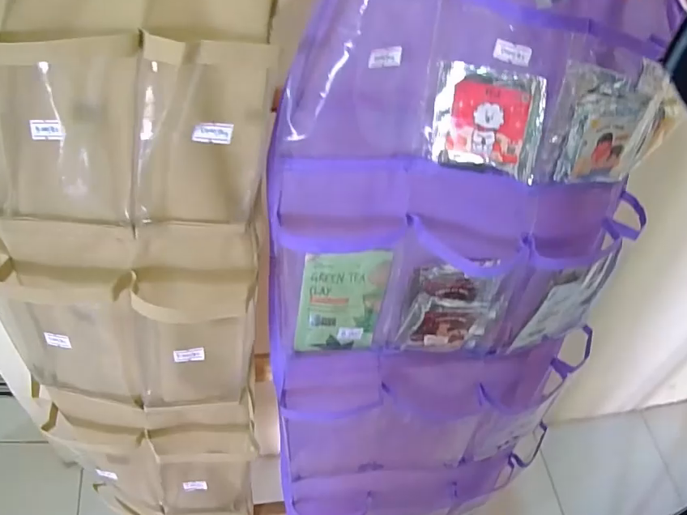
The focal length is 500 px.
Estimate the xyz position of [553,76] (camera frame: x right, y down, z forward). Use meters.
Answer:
(0.139, -0.131, 0.310)

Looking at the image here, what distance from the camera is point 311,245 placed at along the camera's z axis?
1.119 feet

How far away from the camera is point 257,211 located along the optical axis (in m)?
0.338

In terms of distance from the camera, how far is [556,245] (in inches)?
15.01

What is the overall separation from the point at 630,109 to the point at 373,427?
0.368 m

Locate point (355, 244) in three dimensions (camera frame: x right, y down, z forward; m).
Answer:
(0.008, -0.009, 0.353)

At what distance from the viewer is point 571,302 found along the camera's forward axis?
0.414m

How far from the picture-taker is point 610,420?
38.22 inches

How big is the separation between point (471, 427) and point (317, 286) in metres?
0.228

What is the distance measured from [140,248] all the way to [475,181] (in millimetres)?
235

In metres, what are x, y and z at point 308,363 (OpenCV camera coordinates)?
(-0.031, 0.093, 0.433)

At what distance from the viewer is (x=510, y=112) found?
320 mm

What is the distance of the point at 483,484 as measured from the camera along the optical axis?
1.848 feet

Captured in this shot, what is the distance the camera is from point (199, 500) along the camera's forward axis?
0.442 meters

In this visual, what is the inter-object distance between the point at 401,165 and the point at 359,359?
0.185 m

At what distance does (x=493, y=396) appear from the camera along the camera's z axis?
46.9 cm

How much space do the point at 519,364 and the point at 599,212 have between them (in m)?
0.174
